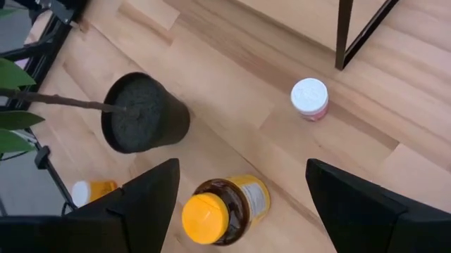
Query: If you swept your gaze across the photo from one side edge to the other, which edge, left or right, should you start from to reach the white bottle cap at pixel (309,92) as late as possible?
Result: Left
Query: Which direction, right or left, would the yellow cap at pixel (206,213) need to go to end up on the other side of the white bottle cap at pixel (309,92) as seen by the camera?
Result: Right
Query: Suppose a robot must pull the black plant pot at pixel (144,128), not push it, so it ends up further off-centre in the image. Which side of the black plant pot at pixel (144,128) should the gripper hold, right or left?
Result: Left
